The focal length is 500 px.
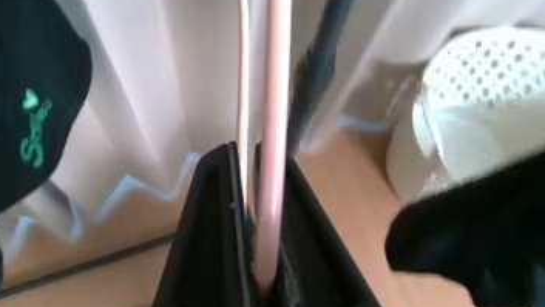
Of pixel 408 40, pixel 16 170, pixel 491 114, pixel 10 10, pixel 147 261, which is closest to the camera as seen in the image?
pixel 10 10

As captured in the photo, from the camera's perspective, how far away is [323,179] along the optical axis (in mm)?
1276

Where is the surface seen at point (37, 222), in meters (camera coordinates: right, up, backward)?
(-0.566, -0.166, -1.150)

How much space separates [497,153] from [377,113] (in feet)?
1.05

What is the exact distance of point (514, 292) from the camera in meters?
0.43

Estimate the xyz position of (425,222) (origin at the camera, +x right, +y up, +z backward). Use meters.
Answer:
(0.157, -0.073, -0.549)

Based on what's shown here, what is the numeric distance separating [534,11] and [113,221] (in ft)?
3.29

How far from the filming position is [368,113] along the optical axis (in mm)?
1284

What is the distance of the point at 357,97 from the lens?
121.5cm

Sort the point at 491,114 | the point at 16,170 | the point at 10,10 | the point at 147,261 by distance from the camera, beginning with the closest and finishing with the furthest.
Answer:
the point at 10,10, the point at 16,170, the point at 147,261, the point at 491,114

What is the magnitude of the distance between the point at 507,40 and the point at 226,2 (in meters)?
0.73

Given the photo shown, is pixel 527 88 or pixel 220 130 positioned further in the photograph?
pixel 527 88

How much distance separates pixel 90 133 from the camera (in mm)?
883

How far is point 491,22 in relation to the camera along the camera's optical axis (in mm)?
1092

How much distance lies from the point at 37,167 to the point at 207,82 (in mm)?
356

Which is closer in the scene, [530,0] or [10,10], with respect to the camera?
[10,10]

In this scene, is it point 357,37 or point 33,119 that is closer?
point 33,119

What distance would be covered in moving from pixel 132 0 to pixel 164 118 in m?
0.33

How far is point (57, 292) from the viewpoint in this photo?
109.9 centimetres

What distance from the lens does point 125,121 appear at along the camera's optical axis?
816mm

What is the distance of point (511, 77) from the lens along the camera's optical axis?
1232mm

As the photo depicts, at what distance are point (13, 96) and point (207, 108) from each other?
1.501 feet

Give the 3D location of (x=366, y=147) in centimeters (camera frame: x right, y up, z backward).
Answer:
(23.2, 1.4, -132.3)
